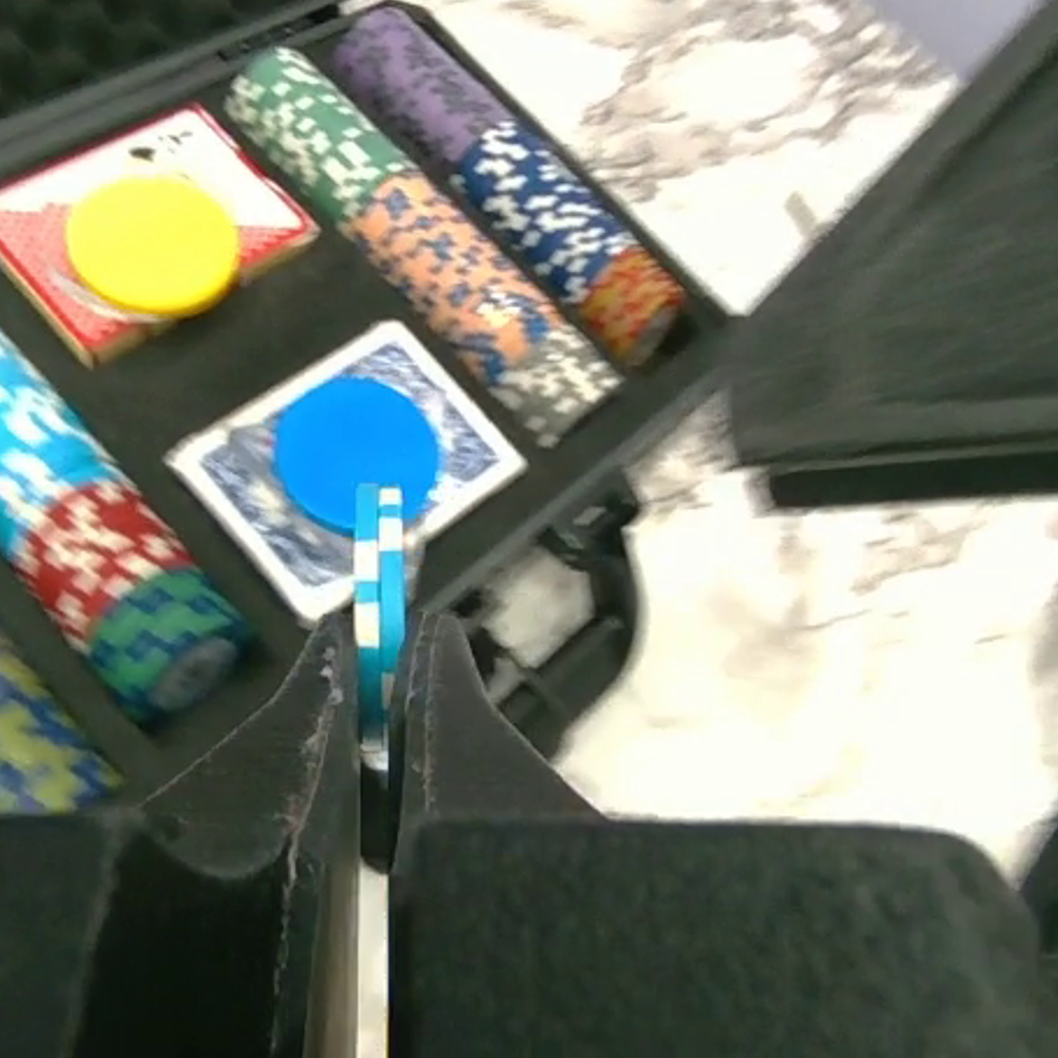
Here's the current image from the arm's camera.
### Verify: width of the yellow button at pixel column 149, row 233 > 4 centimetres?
yes

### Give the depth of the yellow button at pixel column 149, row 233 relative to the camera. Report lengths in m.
about 0.305 metres

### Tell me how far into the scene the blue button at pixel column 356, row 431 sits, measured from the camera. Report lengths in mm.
about 295 millimetres

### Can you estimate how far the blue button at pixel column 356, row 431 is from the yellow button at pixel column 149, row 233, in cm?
about 8.9 centimetres

